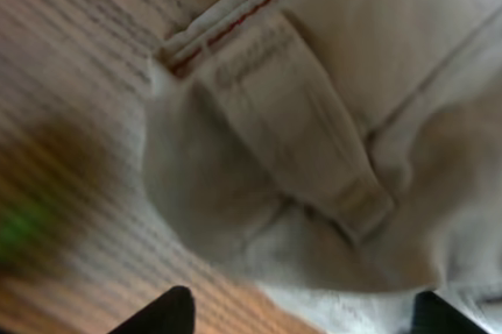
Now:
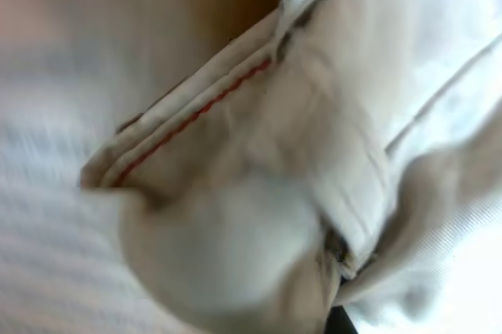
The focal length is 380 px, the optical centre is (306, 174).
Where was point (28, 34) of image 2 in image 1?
out of view
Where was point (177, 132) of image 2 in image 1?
moved
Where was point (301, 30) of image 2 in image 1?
out of view
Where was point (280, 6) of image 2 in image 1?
out of view
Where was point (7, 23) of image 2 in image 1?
out of view
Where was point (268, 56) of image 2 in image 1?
moved
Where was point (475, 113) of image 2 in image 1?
out of view
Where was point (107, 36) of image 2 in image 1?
out of view
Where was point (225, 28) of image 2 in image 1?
out of view
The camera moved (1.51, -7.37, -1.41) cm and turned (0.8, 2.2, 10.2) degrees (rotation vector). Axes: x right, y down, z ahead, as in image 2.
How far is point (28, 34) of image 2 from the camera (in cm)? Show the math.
Match in image 1: out of view, so can't triangulate
Estimated depth: about 7.2 cm
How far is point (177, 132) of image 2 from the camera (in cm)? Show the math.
Match in image 1: it moved, so can't triangulate
Estimated depth: about 8.5 cm
